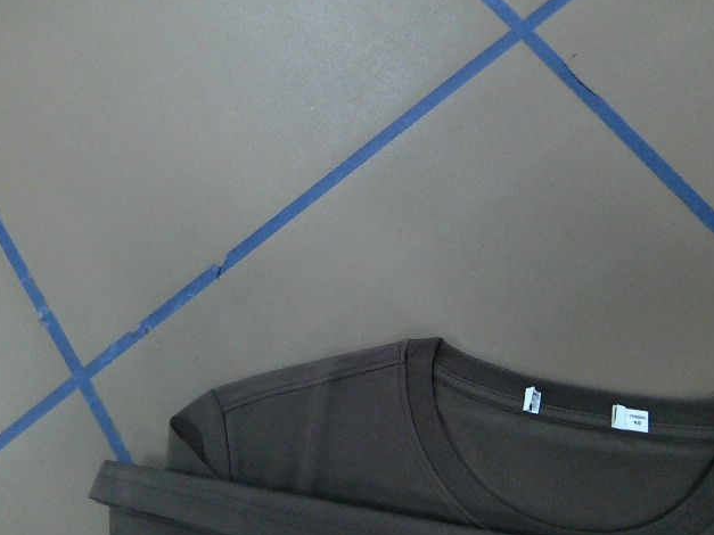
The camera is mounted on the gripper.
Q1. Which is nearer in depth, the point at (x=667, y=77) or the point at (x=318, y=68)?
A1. It's the point at (x=667, y=77).

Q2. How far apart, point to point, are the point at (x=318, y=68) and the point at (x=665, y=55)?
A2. My estimate is 0.233 metres.

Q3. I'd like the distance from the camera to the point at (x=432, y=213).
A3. I'd estimate 0.350 metres.

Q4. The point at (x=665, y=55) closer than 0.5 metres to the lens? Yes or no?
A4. yes

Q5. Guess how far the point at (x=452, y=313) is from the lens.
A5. The depth is 0.336 metres.

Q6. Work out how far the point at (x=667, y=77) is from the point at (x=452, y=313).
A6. Close to 0.204 metres.

